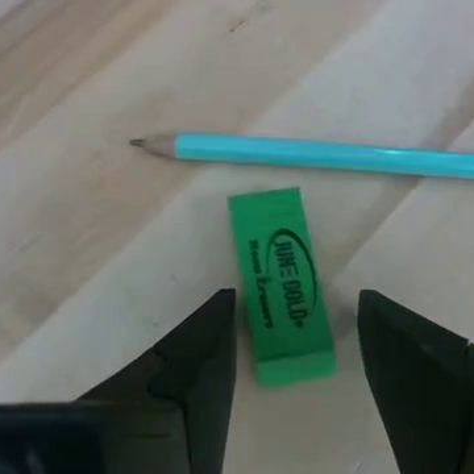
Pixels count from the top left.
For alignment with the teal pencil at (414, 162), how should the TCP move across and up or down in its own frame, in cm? 2.9 cm right / 3.3 cm up
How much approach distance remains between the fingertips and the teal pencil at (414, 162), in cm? Around 2.1 cm
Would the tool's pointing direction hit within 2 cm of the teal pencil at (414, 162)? No
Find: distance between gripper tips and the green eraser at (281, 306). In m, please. Around 0.009 m
